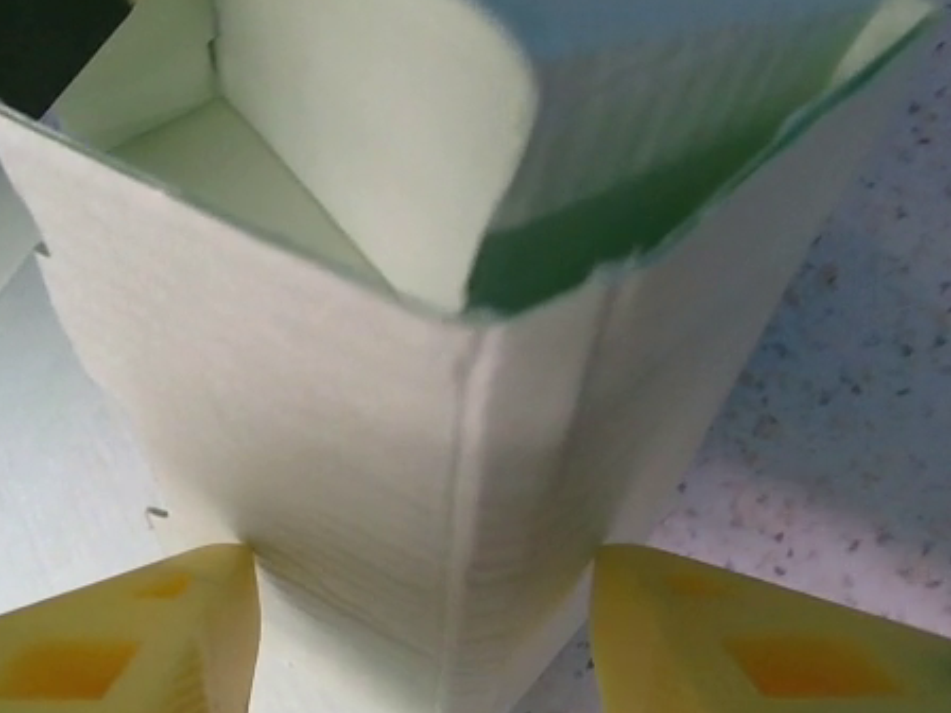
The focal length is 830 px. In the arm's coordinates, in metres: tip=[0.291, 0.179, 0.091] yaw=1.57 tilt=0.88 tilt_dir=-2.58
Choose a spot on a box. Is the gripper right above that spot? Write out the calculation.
Box: at (472, 461)
Spot straight below the gripper: (423, 584)
Error right in the image ≈ 0.020 m
Error up in the image ≈ 0.013 m
Image right, in the arm's axes = (cos(yaw), sin(yaw)) = (cos(1.57), sin(1.57)) = (0.001, 1.000)
Image up, in the arm's axes = (-sin(yaw), cos(yaw)) = (-1.000, 0.001)
Move = error right * image right + error up * image up = 0.020 * (0.001, 1.000) + 0.013 * (-1.000, 0.001) = (-0.013, 0.020) m
New position = tip + move = (0.291, 0.179) + (-0.013, 0.020) = (0.278, 0.199) m
Length of the move = sqrt((-0.013)^2 + 0.020^2) = 0.024 m
Lined up (within 0.02 m)? 0.024 >= 0.02, so no
